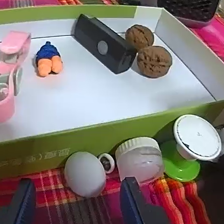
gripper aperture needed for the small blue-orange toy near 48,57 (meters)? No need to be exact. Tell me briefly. roughly 0.02 meters
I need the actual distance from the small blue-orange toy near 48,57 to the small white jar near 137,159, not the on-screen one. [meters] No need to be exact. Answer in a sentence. It's about 0.11 meters.
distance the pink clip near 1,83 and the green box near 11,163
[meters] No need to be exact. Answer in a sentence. I get 0.07 meters.
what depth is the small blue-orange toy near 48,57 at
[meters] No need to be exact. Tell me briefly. Roughly 0.20 meters from the viewpoint.
